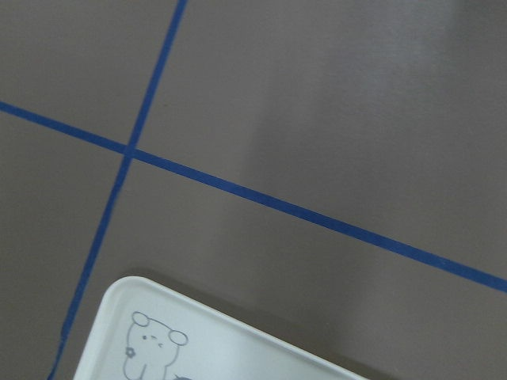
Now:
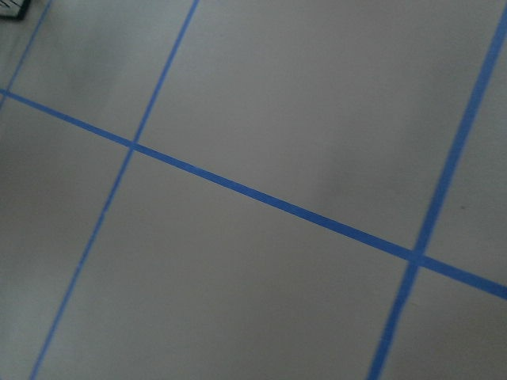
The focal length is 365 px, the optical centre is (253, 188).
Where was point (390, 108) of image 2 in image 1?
[117, 16]
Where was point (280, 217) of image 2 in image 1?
[21, 125]
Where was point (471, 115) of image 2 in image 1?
[179, 24]
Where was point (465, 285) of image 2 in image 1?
[167, 170]
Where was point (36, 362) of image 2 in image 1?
out of view
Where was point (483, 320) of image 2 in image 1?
[178, 196]
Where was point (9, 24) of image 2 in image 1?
out of view
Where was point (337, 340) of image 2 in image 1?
[71, 230]
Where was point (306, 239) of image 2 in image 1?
[45, 144]
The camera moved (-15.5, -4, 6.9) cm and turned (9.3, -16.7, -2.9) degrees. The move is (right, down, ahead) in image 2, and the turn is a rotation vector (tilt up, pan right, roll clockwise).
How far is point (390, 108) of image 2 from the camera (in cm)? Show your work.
In image 1: (117, 16)
Lens distortion: small
Without the rotation = (117, 16) rotated by (-9.3, 16.7, 2.9) degrees = (240, 88)
Shift in x = 240 - 390 = -150 px
Pixels from centre = 240 - 253 = -13 px
Depth = (focal length · move right - pixels from centre · move ahead) / shift = (365 · (-15.5) - (-13) · 6.9) / (-150) = (-5657.5 - (-89.7)) / (-150) = -5567.8 / (-150) = 37.1 cm
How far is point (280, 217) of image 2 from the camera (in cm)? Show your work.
In image 1: (21, 125)
Lens distortion: small
Without the rotation = (21, 125) rotated by (-9.3, 16.7, 2.9) degrees = (154, 182)
Shift in x = 154 - 280 = -126 px
Pixels from centre = 154 - 253 = -99 px
Depth = (focal length · move right - pixels from centre · move ahead) / shift = (365 · (-15.5) - (-99) · 6.9) / (-126) = (-5657.5 - (-683.1)) / (-126) = -4974.4 / (-126) = 39.5 cm
